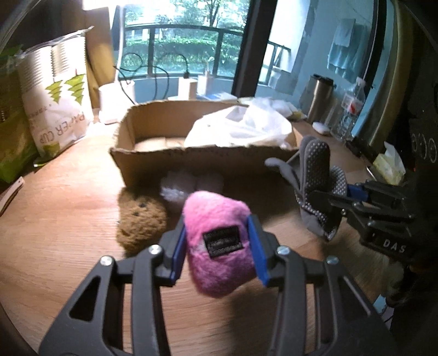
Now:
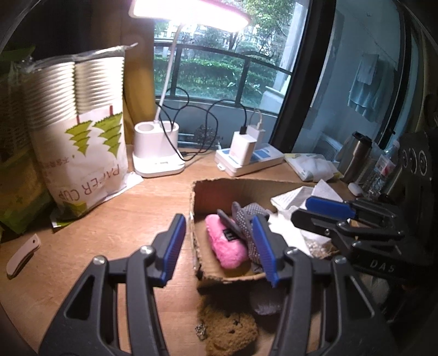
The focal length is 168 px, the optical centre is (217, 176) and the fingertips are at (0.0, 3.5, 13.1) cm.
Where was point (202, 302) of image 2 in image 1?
[121, 191]
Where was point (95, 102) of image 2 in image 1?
[65, 68]
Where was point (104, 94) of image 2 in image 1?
[71, 61]
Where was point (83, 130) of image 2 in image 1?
[57, 86]
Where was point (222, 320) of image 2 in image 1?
[129, 202]
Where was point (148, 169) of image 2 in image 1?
[109, 117]
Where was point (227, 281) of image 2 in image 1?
[127, 152]
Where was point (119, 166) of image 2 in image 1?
[84, 114]
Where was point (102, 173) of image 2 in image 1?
[71, 117]
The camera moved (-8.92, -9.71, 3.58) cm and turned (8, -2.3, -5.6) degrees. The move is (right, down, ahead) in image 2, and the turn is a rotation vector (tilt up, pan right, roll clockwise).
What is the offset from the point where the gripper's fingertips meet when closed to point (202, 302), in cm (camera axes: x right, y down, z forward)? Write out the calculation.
Match in image 1: (121, 191)
Lens distortion: too large to triangulate
Depth ≈ 13.4 cm
Right of the camera ≈ -1.5 cm
Down from the camera ≈ 12.7 cm
Offset = (right, down, depth) - fingertips = (-1.5, 12.7, 13.4) - (0.0, 3.5, 13.1) = (-1.5, 9.2, 0.3) cm
If I closed now, would that point be between the fingertips? no
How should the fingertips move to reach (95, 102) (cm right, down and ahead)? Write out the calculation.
Match in image 1: (65, 68)
Lens distortion: too large to triangulate
Depth ≈ 14.6 cm
Right of the camera ≈ -14.4 cm
Down from the camera ≈ -8.7 cm
Offset = (right, down, depth) - fingertips = (-14.4, -8.7, 14.6) - (0.0, 3.5, 13.1) = (-14.4, -12.2, 1.5) cm
If I closed now, would that point be between the fingertips? no
